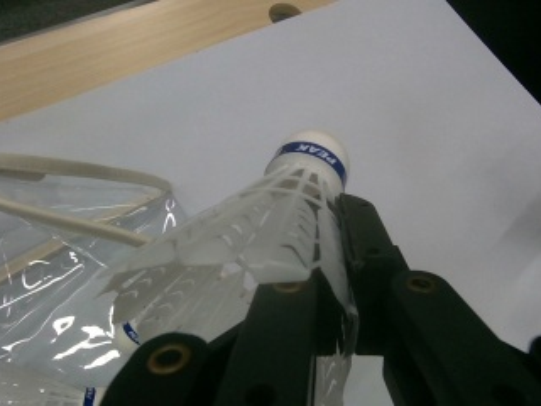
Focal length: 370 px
Point (344, 127) sits 43 centimeters from the camera.
Comparing how far point (176, 110) and point (90, 254) are from the camera, the farther is point (176, 110).
From the viewpoint of this photo, the white table near (465, 127) is 47 centimeters away.
Point (508, 222) sits 43 centimeters from the camera.
Straight-line distance, the white table near (465, 127) to point (176, 110): 37 centimeters.
From where the picture was taken, point (9, 345) is about 30 centimeters away.
Relative to the camera, point (340, 73) sits at a depth of 46 centimeters.
